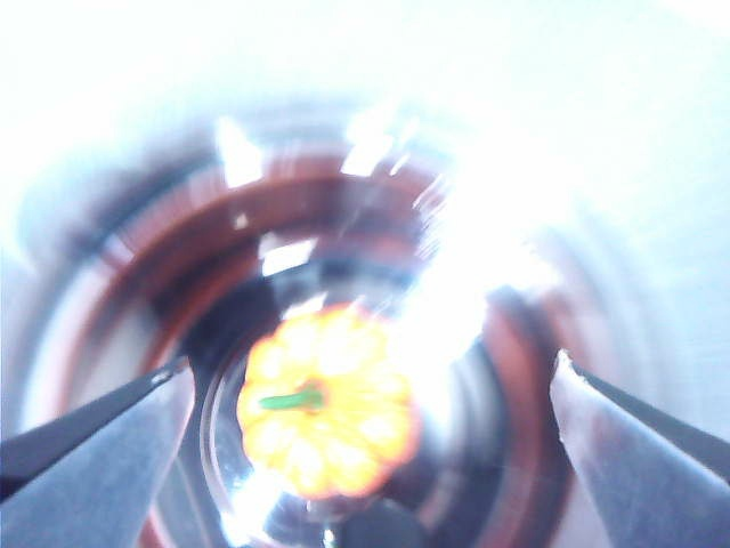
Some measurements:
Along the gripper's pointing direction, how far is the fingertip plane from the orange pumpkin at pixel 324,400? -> 5.5 centimeters.
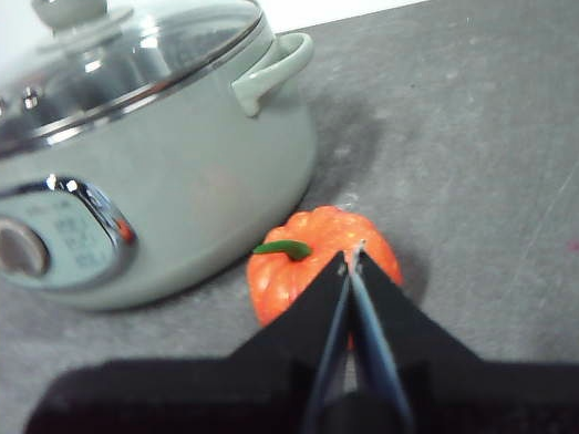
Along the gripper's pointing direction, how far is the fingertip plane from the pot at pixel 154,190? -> 14.7 centimeters.
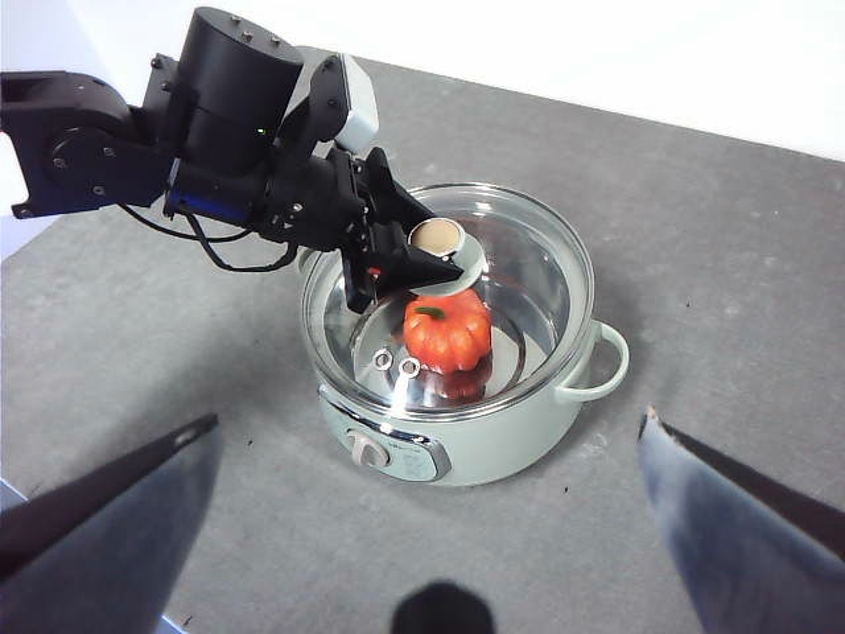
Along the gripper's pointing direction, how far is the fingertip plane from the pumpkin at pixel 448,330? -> 34.7 centimeters.
